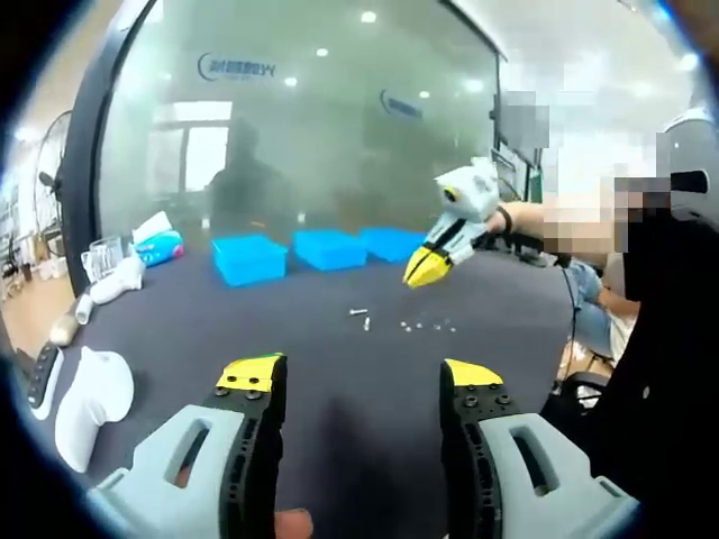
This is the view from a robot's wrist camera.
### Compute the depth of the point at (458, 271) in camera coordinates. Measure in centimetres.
52.9 cm

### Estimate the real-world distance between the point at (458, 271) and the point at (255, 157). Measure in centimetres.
60.9 cm

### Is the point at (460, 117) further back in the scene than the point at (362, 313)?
yes

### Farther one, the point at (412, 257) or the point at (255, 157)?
the point at (255, 157)

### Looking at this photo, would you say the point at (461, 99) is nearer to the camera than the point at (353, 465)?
no

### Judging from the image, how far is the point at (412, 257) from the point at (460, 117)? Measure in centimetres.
108.3 cm

